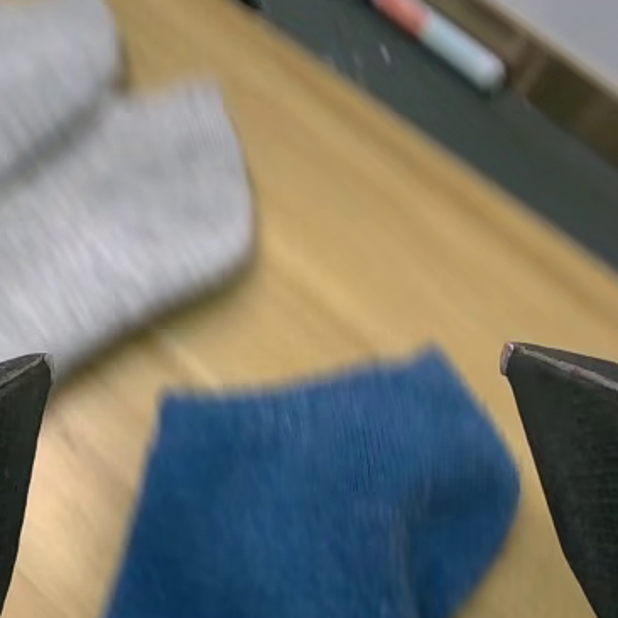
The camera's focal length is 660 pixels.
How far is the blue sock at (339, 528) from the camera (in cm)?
15.6
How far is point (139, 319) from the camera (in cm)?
18.3
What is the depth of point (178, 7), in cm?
23.4
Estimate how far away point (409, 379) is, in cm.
16.9
